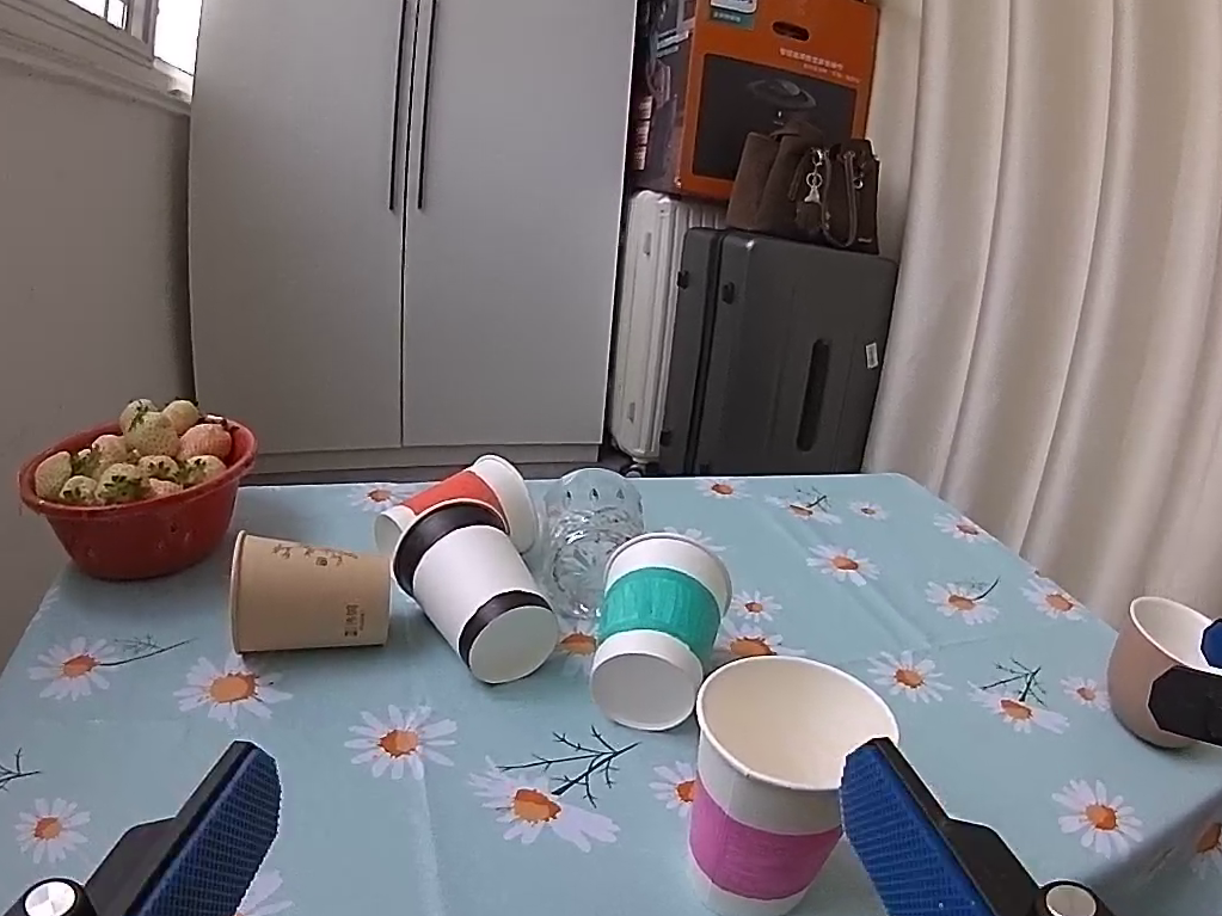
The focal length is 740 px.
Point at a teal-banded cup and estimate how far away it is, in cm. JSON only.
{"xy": [655, 624], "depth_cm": 36.0}
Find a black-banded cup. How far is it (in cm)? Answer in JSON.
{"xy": [477, 591], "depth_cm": 38.3}
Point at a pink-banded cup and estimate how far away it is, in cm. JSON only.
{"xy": [774, 786], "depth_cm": 21.9}
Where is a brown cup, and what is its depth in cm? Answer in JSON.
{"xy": [308, 591], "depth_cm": 37.8}
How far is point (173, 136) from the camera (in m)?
1.26
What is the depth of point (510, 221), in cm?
156.4
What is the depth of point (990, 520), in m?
1.17
